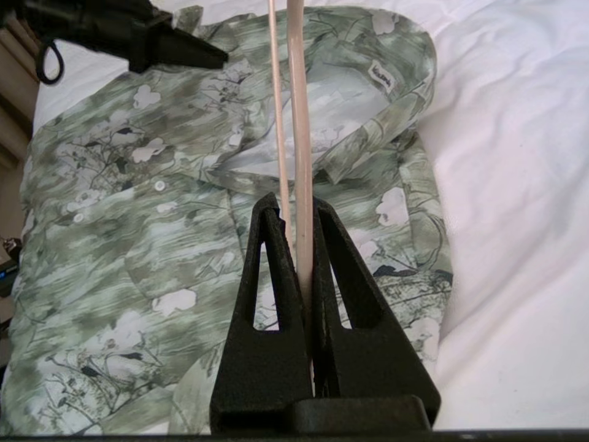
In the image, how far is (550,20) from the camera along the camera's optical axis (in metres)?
0.412

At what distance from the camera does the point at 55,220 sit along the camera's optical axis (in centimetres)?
44.0

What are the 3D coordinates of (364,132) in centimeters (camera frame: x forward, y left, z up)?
(33.4, -5.7, 7.3)

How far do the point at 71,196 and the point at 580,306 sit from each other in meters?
0.502

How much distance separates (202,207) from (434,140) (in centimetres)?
22.8

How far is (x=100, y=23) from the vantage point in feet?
1.013

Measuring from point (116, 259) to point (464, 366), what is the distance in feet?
1.047

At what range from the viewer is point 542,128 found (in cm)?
34.2

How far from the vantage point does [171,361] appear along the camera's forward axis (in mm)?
304

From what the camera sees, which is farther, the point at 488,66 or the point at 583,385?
the point at 488,66

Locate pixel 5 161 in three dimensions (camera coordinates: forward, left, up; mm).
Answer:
(1398, 1086, 225)

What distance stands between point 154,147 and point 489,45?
38.0cm

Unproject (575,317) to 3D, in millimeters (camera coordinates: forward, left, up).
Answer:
(258, -174, -60)

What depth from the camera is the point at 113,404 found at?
299 mm

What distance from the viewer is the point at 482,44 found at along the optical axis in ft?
1.379

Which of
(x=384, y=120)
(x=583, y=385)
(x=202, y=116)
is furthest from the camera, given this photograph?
(x=202, y=116)

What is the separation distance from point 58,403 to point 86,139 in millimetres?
337

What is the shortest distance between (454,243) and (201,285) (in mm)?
209

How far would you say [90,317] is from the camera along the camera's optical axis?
1.153ft

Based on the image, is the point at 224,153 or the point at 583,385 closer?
the point at 583,385

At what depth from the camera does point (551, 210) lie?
30.0cm

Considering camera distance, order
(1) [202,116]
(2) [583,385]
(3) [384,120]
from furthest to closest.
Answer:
(1) [202,116] > (3) [384,120] > (2) [583,385]
